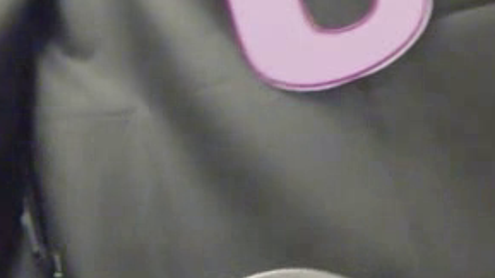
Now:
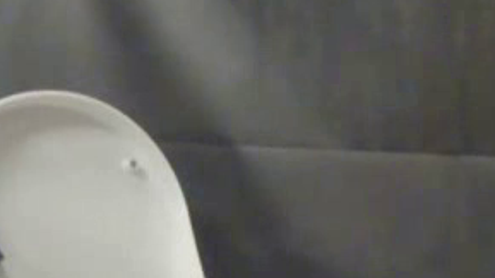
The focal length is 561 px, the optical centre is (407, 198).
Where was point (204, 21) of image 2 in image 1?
[347, 163]
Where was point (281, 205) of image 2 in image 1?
out of view
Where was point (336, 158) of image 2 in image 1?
out of view
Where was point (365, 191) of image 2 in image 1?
out of view
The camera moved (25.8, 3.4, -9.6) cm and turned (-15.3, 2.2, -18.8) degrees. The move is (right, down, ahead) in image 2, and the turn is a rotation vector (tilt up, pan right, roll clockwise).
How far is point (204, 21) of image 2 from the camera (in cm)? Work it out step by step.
Same point in image 1: (347, 163)
Lens distortion: too large to triangulate
Depth by eye ≈ 76.4 cm
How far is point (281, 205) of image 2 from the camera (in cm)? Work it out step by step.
Same point in image 1: out of view, so can't triangulate
Depth by eye ≈ 82.4 cm
